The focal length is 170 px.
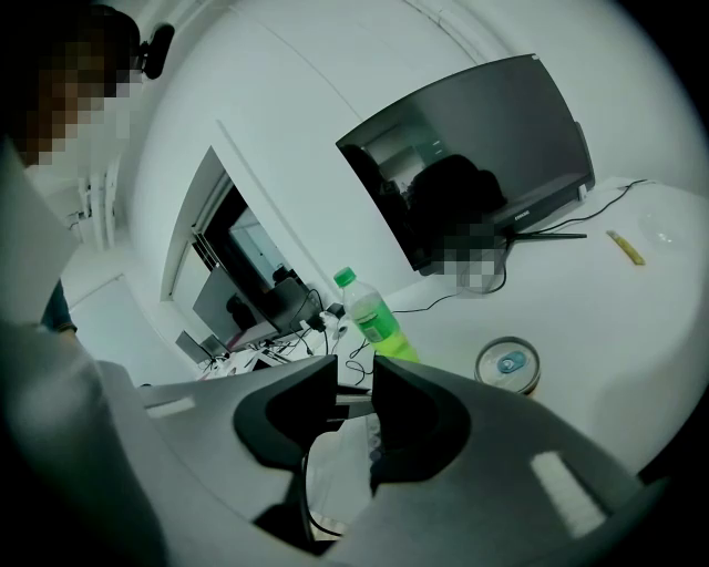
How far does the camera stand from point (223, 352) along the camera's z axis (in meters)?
1.143

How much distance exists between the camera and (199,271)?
1124 mm

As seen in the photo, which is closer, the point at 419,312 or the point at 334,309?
the point at 419,312

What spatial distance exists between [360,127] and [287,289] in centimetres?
61.4

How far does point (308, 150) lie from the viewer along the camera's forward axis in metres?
0.512

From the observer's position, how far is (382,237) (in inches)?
23.72

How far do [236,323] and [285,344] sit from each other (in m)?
0.257

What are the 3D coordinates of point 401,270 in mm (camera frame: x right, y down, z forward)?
(185, -34, 641)

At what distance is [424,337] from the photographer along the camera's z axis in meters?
0.357

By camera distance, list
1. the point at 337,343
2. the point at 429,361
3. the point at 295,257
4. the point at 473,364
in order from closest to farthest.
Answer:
the point at 473,364 < the point at 429,361 < the point at 337,343 < the point at 295,257

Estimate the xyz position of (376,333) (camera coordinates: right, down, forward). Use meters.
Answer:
(0.033, 0.084, 0.248)

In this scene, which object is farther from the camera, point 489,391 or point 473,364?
point 473,364

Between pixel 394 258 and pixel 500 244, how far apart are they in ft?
1.195

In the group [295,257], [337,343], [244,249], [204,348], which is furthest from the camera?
[204,348]

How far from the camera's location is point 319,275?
0.715 metres

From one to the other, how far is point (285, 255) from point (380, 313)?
59.2cm

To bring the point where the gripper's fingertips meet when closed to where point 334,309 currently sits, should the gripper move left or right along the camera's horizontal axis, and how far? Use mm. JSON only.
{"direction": "left", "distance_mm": 68}

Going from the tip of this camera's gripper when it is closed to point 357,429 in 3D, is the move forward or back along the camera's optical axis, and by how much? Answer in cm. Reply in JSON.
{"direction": "forward", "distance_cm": 14.1}

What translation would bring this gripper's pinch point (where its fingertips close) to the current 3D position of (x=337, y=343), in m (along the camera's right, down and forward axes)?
(-0.050, 0.164, 0.431)

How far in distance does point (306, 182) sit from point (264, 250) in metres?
0.629

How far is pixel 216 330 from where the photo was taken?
0.812 meters

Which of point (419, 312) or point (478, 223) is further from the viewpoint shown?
point (419, 312)

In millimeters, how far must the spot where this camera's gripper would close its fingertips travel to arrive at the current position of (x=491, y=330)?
312

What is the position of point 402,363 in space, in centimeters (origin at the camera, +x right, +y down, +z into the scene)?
(2.7, 4.7, 8.5)

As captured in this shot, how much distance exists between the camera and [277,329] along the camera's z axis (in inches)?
24.42

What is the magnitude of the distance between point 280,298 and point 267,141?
2.194ft

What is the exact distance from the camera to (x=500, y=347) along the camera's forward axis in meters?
0.115
